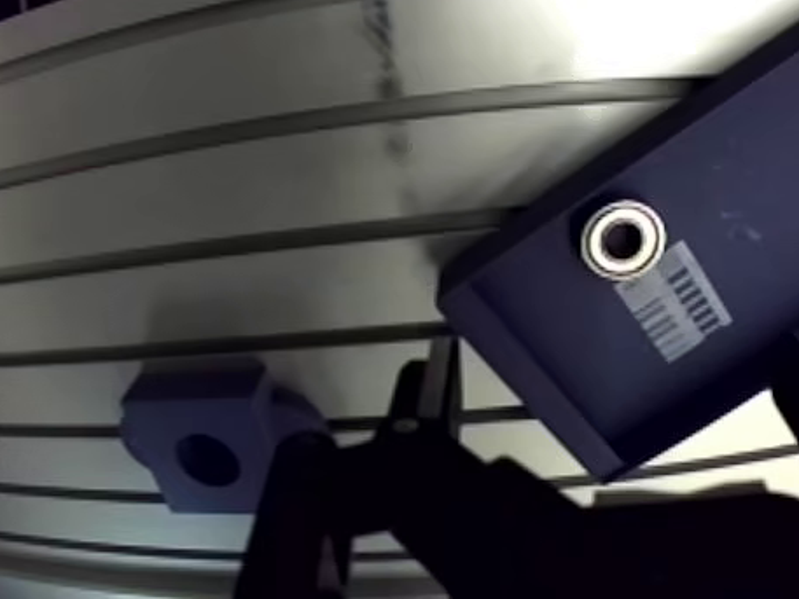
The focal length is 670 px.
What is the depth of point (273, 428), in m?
0.300
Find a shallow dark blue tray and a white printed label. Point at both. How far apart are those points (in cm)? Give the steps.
Shallow dark blue tray: at (787, 173), depth ≈ 26.8 cm
White printed label: at (672, 301), depth ≈ 29.0 cm
Difference in the image plane ≈ 7.3 cm
Depth difference = 29.0 - 26.8 = 2.2 cm
Straight-line distance = √(difference in the image plane² + depth difference²) = √(7.3² + 2.2²) = 7.6 cm
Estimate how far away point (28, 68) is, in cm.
24.0
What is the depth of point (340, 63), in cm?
24.6
